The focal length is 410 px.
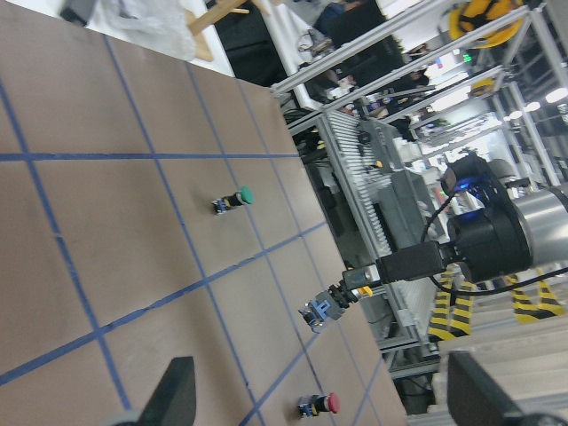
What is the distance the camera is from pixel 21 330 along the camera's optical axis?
1.454 ft

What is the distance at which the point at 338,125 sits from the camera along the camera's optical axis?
197.5 centimetres

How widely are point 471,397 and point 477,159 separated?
1.268 ft

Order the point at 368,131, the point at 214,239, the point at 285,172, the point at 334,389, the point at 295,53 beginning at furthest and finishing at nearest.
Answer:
the point at 368,131 > the point at 295,53 > the point at 285,172 > the point at 334,389 > the point at 214,239

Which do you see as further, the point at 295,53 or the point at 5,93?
the point at 295,53

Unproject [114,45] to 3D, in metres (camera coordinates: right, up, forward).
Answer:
(-0.313, 0.307, 0.747)

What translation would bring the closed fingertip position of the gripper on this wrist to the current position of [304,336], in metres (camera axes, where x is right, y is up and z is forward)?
(0.031, -0.232, 0.815)

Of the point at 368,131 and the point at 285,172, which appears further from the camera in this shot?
the point at 368,131

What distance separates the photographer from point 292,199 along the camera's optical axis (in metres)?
1.194

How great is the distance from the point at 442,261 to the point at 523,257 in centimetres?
7.9

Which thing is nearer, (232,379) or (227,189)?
(232,379)

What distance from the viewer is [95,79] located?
2.219ft

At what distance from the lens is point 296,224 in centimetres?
116.2

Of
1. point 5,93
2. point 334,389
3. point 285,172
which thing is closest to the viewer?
point 5,93

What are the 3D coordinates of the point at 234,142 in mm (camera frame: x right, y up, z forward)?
(-127, 178, 1015)

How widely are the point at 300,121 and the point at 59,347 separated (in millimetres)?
1606

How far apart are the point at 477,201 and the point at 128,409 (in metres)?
0.505

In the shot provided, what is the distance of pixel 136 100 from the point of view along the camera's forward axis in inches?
29.39

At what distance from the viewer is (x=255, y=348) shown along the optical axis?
2.602 ft

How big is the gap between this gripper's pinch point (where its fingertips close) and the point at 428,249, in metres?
0.329

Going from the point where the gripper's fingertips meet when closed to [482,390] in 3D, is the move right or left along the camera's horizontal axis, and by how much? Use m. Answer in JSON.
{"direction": "right", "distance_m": 0.045}

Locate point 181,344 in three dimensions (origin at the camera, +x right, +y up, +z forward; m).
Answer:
(-0.161, -0.200, 0.633)

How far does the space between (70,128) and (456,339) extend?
1743 millimetres

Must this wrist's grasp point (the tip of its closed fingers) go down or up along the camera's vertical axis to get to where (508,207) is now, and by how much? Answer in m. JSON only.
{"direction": "up", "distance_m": 0.065}

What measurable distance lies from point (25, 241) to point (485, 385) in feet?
1.684

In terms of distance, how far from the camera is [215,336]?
2.317 ft

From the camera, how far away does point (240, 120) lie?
1084 mm
